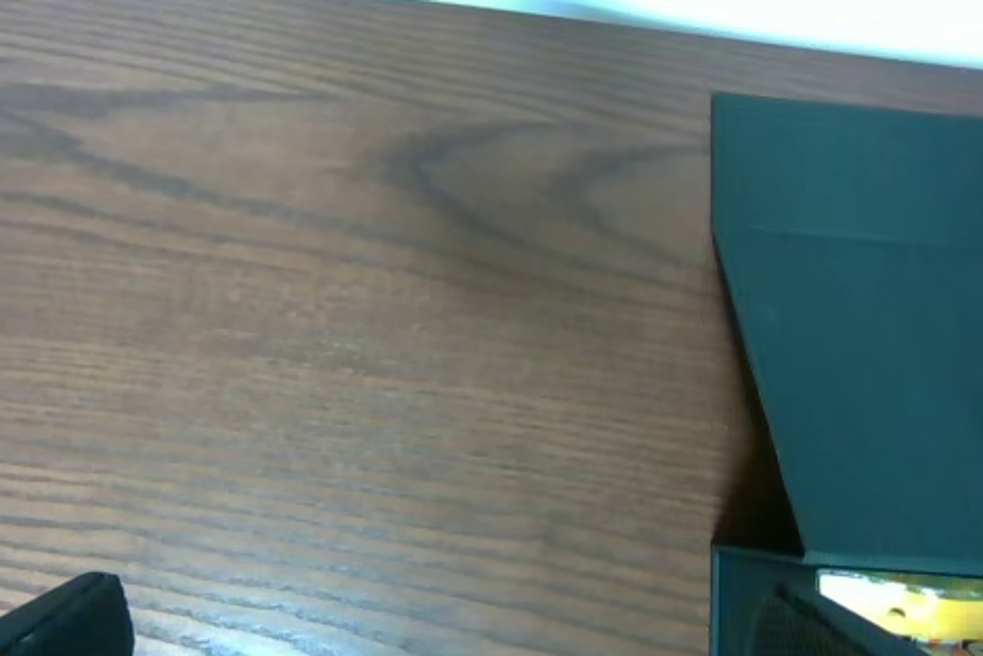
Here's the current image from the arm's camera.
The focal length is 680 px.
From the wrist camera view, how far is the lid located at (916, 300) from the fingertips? Roughly 13.8 inches
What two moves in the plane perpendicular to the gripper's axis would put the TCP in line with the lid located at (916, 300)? Right 9.5 inches / down 1.8 inches
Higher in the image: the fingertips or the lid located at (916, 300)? The lid located at (916, 300)
